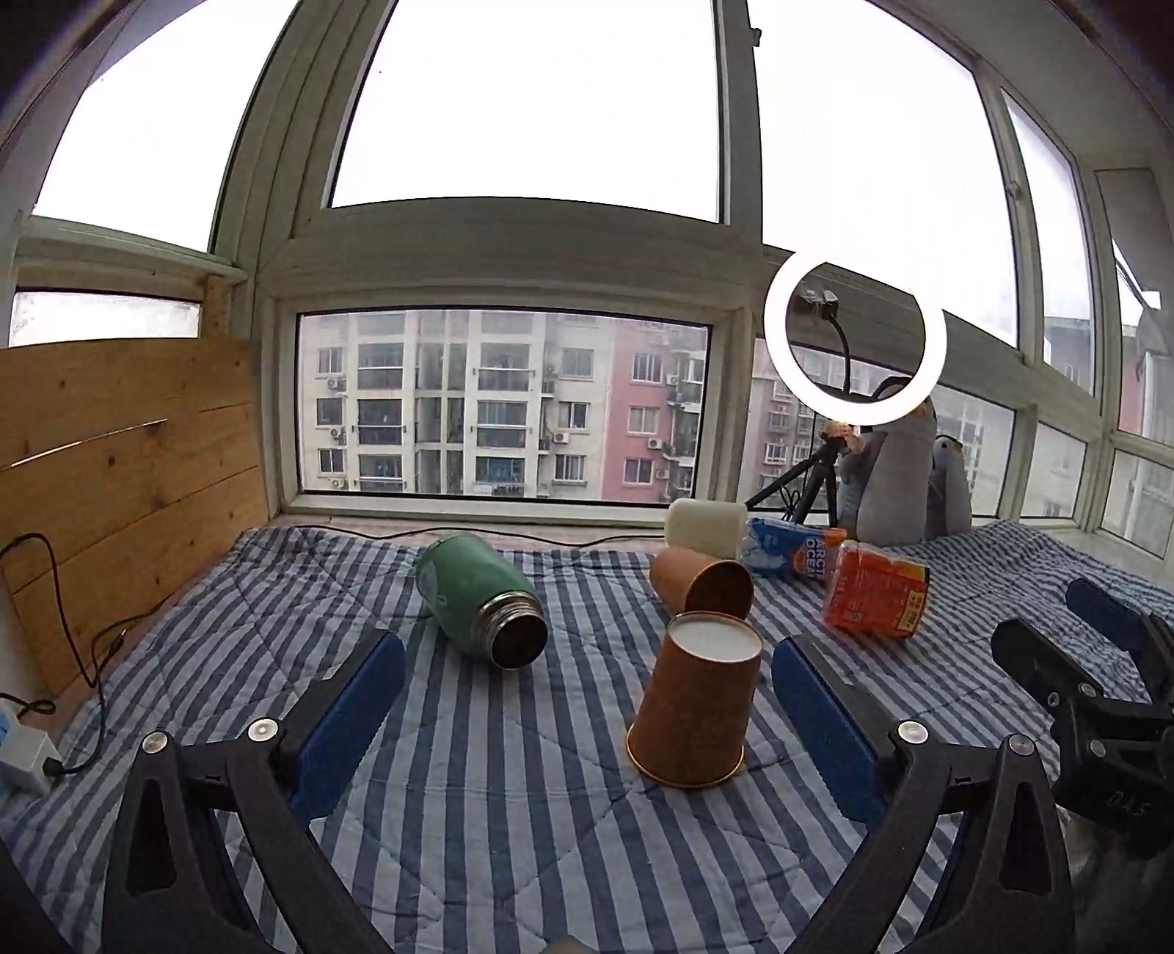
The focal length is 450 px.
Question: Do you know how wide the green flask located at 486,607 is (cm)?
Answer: 7.3

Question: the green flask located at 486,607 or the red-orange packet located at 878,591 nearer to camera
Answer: green flask

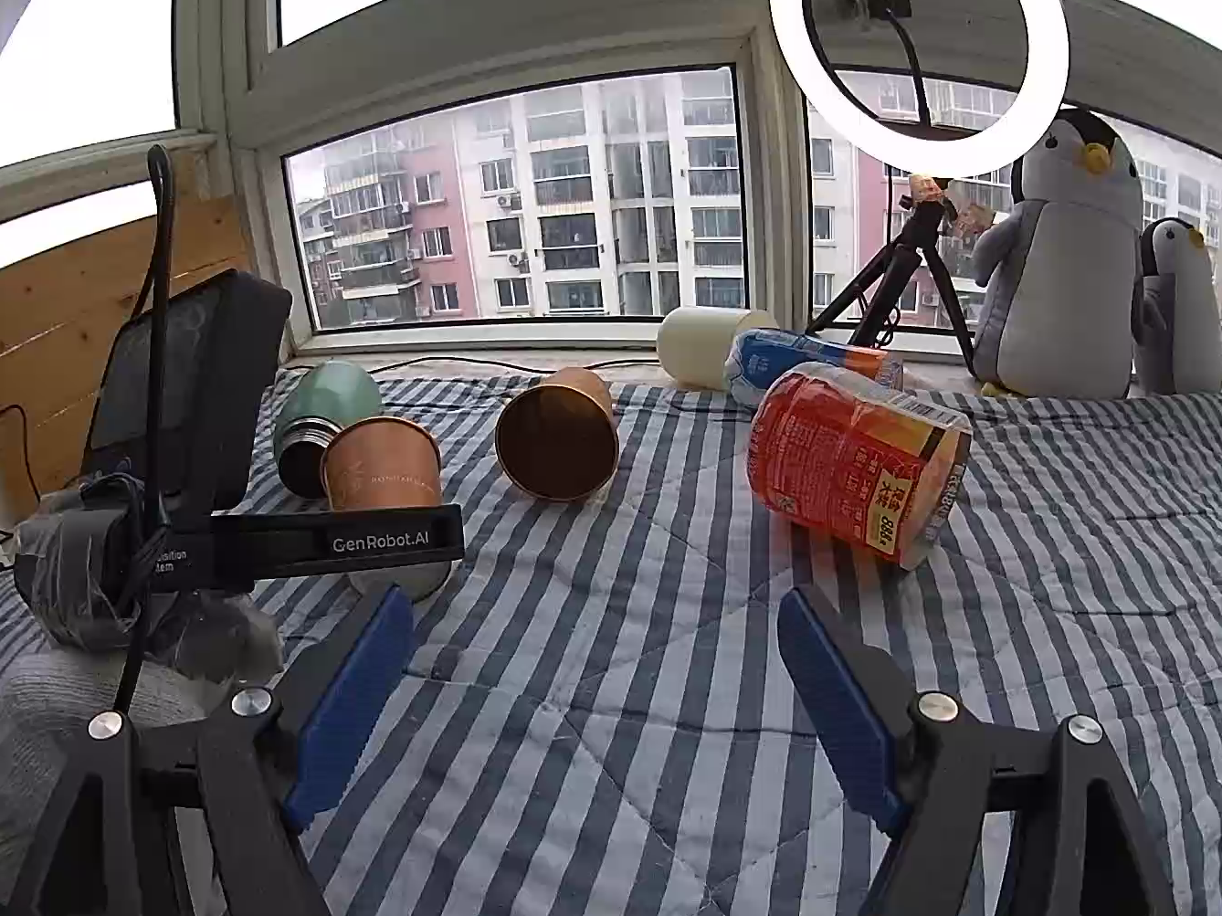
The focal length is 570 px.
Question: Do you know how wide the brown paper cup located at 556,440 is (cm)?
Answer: 7.3

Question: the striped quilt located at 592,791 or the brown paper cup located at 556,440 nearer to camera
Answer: striped quilt

